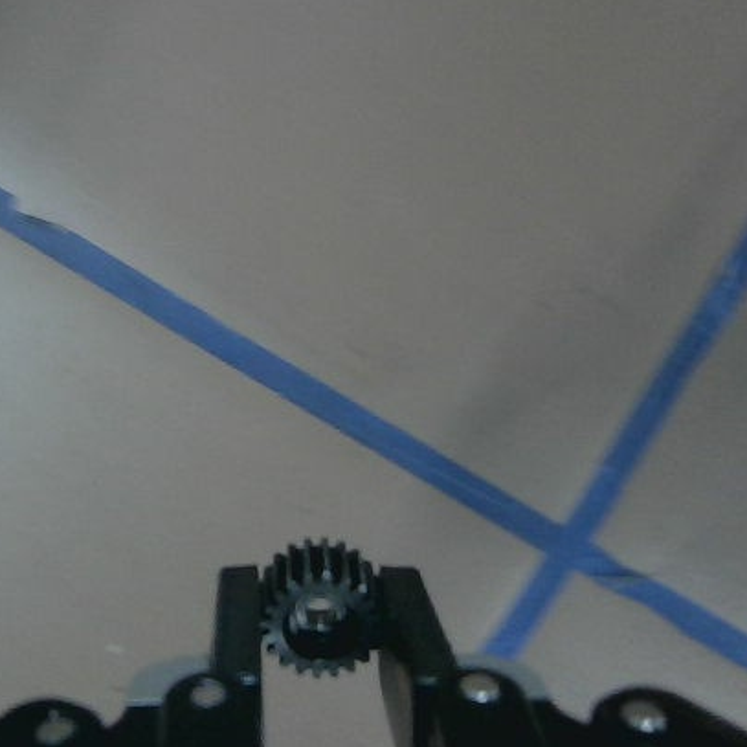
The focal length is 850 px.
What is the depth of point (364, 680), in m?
0.262
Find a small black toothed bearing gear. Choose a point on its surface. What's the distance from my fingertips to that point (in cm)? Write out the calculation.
Where the fingertips would meet: at (320, 626), depth ~ 16.0 cm
Small black toothed bearing gear: at (318, 624), depth ~ 14.8 cm
Ahead = object depth - fingertip depth = 14.8 - 16.0 = -1.2 cm
Right of the fingertips ~ -0.1 cm
Down from the fingertips ~ -0.5 cm
Distance = sqrt(ahead**2 + right**2 + down**2) = sqrt((-1.2)**2 + (-0.1)**2 + (-0.5)**2) = 1.3 cm
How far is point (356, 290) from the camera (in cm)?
24.9
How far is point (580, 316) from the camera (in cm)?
25.0
